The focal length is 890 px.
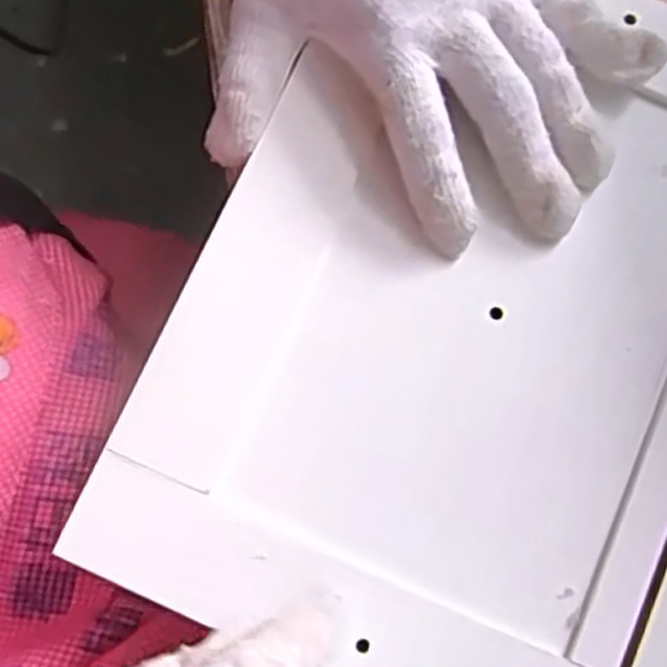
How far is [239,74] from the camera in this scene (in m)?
0.334

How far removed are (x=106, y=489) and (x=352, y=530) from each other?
87mm

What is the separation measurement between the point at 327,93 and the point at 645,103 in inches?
4.85

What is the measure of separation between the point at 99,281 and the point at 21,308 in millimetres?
61

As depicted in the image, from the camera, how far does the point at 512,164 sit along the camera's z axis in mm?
325

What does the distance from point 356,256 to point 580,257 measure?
0.084 metres

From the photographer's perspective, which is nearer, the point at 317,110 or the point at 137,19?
the point at 317,110

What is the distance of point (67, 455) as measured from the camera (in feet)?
1.295

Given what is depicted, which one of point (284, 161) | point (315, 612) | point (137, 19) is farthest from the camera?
point (137, 19)

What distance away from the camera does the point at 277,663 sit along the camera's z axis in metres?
0.268

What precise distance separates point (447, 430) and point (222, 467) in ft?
0.269

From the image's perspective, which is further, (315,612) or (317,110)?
(317,110)

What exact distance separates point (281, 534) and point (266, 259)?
0.100 m

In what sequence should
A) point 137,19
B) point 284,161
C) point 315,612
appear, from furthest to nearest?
point 137,19
point 284,161
point 315,612

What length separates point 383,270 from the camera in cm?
33.5

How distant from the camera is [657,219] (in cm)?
34.2

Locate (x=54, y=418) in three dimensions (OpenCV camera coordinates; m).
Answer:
(-0.124, 0.038, 0.395)

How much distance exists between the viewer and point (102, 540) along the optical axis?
306 mm

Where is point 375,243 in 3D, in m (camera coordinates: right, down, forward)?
(0.016, -0.034, 0.336)

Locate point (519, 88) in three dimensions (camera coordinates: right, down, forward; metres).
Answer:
(0.065, -0.086, 0.317)

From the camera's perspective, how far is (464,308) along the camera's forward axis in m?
0.333

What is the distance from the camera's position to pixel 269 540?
308mm
